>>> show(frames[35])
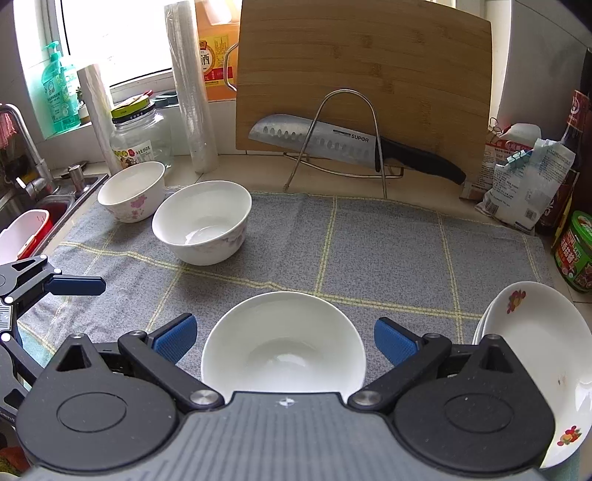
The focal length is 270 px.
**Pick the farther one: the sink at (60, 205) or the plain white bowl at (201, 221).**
The sink.

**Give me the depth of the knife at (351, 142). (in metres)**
0.326 meters.

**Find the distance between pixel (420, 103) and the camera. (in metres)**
0.286 meters.

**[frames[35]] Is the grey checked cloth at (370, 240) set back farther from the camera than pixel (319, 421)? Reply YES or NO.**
YES.

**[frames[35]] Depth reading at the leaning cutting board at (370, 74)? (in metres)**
0.285 meters.

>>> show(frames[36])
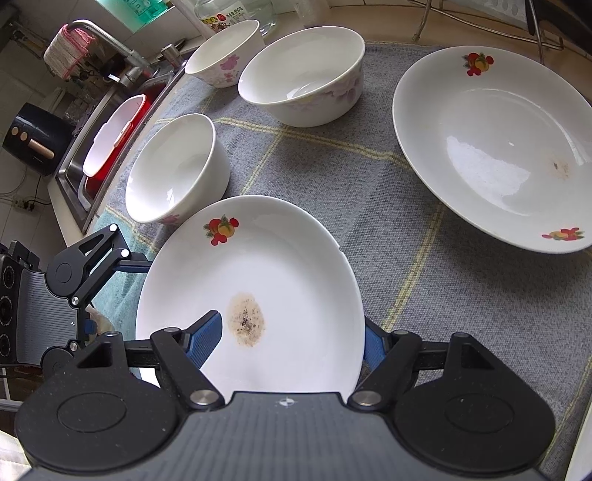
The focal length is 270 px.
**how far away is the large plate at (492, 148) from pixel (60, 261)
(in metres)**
0.355 meters.

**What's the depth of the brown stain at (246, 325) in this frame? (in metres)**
0.171 meters.

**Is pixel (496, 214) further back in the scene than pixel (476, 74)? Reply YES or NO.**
NO.

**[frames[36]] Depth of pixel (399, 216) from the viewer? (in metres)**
0.169 meters.

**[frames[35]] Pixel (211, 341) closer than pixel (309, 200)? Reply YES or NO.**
YES.

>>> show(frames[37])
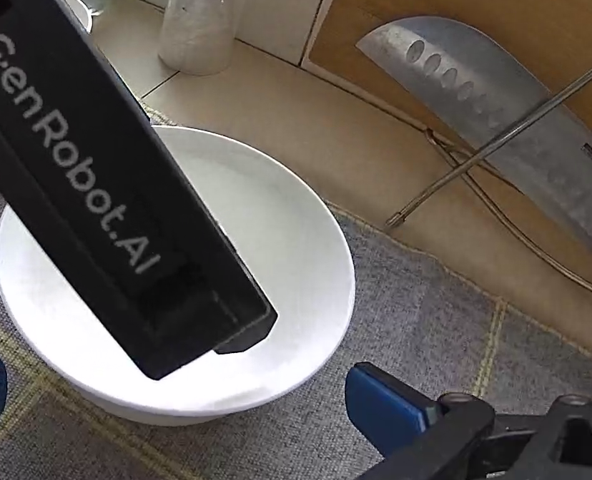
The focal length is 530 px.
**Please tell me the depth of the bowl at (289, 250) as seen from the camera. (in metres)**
0.192 meters.

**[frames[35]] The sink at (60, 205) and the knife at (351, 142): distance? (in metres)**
0.603 meters.

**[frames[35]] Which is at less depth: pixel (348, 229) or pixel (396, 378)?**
Pixel (396, 378).

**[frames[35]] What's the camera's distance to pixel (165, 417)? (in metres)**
0.044 meters.

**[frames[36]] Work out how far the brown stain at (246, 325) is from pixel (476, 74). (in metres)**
0.269 meters.

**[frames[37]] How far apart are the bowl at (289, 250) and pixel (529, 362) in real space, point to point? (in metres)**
0.148 meters.

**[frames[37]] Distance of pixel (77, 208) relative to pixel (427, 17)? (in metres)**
0.214 meters.

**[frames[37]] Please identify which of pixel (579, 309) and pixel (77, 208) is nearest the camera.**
Pixel (77, 208).

